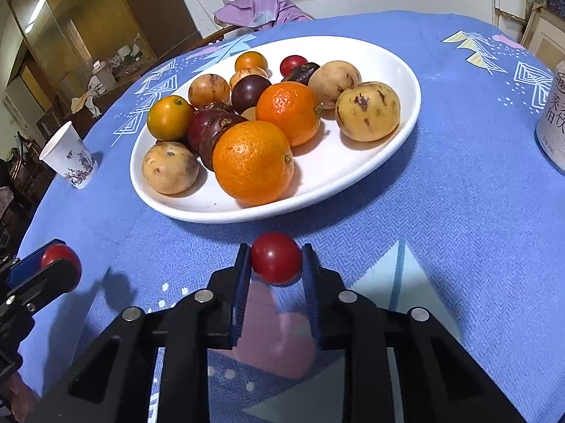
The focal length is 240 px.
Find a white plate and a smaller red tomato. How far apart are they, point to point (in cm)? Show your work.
White plate: pixel (330, 162), depth ≈ 15.6 cm
Smaller red tomato: pixel (276, 254), depth ≈ 11.3 cm
Offset in the image plane ≈ 6.1 cm
Depth offset = 15.6 - 11.3 = 4.3 cm
Distance = sqrt(offset in the image plane^2 + depth offset^2) = sqrt(6.1^2 + 4.3^2) = 7.5 cm
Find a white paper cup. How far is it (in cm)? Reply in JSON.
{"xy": [82, 162], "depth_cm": 25.7}
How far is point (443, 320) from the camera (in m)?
0.086
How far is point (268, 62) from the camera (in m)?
0.266
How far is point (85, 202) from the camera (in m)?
0.243
